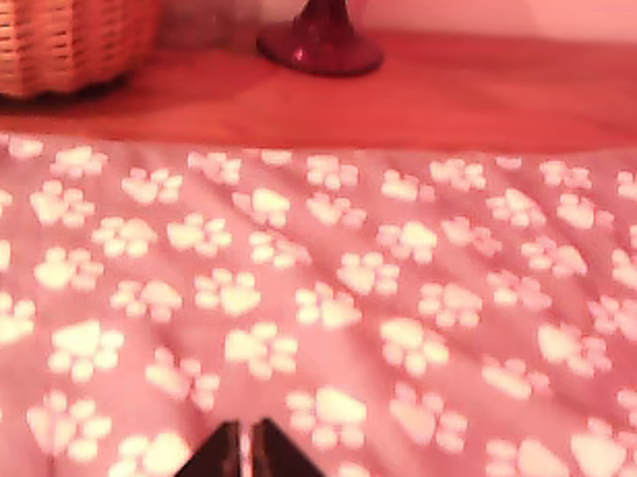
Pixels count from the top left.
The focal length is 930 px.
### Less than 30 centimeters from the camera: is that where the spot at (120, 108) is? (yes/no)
no

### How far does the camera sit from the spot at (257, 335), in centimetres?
41.0 centimeters.

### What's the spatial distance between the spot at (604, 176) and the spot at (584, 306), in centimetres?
They're about 14.5 centimeters apart.

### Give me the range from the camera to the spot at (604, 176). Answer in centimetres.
It's roughly 58.9 centimeters from the lens.

